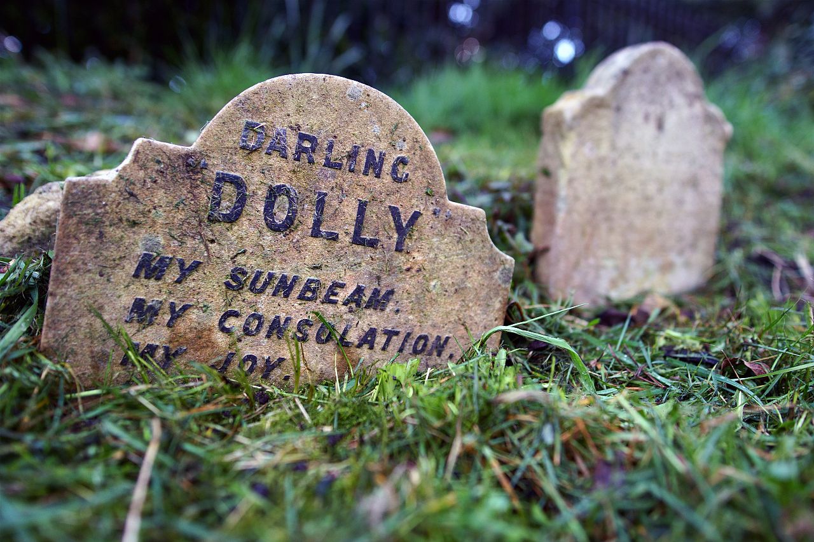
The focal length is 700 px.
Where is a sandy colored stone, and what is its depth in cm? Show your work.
Position in the image: (198, 230)
Endpoints: (55, 263), (484, 227)
Size in pixels = sqrt((484 - 55)**2 + (263 - 227)**2) = 431 px
Physical size ~ 29.0 cm
Distance = focal length * physical size / size in pixels = 700 * 29.0 / 431 = 47.1 cm
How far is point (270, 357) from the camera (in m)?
0.48
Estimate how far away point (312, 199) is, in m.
0.48
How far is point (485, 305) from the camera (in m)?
0.52
